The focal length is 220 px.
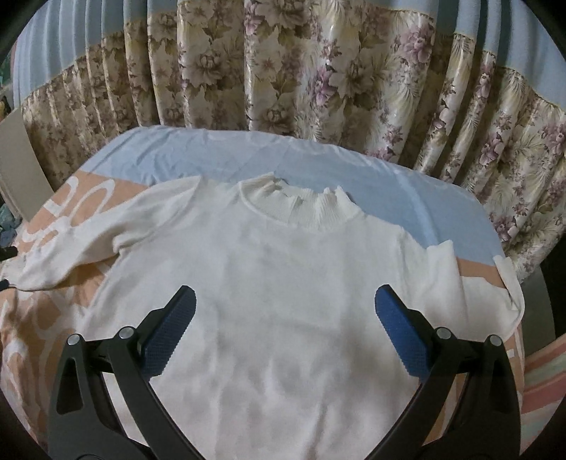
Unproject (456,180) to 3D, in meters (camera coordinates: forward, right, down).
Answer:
(0.530, 0.558, -0.145)

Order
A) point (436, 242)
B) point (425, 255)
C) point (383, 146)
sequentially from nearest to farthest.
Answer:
point (425, 255)
point (436, 242)
point (383, 146)

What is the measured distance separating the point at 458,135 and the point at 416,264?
49.0 cm

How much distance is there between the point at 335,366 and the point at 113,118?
1182 mm

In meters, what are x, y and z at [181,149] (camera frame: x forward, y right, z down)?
(0.421, -0.224, -0.168)

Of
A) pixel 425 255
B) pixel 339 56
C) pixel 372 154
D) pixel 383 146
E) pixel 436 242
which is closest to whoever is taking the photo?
pixel 425 255

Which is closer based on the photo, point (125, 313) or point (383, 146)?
point (125, 313)

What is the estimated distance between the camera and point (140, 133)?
0.469m

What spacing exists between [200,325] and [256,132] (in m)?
0.425

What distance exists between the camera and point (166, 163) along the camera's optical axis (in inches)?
15.10

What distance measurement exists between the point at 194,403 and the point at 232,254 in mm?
171

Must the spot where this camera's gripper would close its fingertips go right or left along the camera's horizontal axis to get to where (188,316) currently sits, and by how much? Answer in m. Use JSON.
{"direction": "left", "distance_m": 0.049}

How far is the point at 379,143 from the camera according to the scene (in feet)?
1.843

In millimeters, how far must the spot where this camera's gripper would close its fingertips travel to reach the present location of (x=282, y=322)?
92

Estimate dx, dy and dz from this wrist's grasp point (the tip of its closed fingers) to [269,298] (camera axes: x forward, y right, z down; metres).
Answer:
(0.088, -0.016, 0.039)

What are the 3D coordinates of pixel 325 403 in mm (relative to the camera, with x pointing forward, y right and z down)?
(143, 37, 158)

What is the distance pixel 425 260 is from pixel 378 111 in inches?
18.88

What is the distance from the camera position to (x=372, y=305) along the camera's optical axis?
0.213 m

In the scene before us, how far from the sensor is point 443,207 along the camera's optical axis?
0.343 meters

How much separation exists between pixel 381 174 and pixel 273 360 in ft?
1.233

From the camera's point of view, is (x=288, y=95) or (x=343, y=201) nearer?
(x=343, y=201)

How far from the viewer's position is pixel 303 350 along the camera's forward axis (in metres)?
0.181

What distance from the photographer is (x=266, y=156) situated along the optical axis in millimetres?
407

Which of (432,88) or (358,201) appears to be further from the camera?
(432,88)

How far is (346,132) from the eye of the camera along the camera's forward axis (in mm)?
624

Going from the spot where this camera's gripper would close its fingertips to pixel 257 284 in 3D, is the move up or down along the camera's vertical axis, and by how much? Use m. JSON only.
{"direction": "down", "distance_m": 0.026}

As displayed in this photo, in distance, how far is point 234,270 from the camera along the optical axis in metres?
0.236
